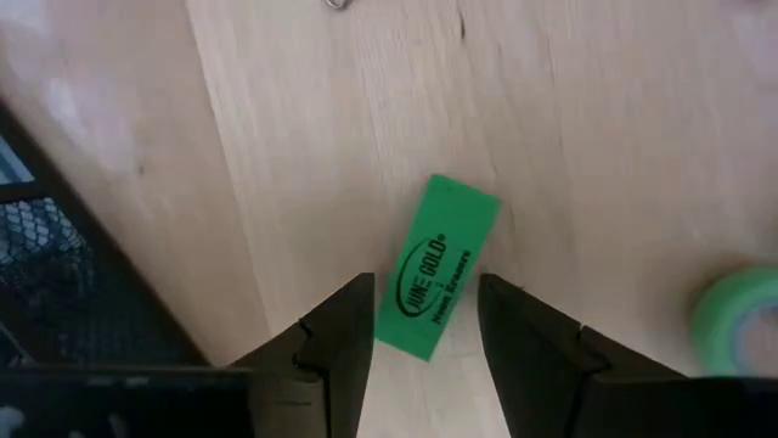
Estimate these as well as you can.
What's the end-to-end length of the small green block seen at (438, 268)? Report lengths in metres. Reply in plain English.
around 0.046 meters

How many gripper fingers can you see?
There are two black gripper fingers in view.

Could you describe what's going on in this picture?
A black two-fingered gripper is reaching down over a pale wooden surface, with a small green item between its fingers. A black mesh object sits at the left edge, and a blurry green ring, perhaps a roll of tape, is at the right.

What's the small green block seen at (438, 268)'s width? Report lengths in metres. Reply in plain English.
That'd be about 0.018 meters.

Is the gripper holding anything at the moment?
It doesn't look gripped yet, but a green June Gold eraser lies between its open fingers.

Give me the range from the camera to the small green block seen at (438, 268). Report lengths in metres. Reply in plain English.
I'd estimate 0.098 meters.

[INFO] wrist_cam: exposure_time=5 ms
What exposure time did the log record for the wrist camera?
The log recorded an exposure time of 5 ms.

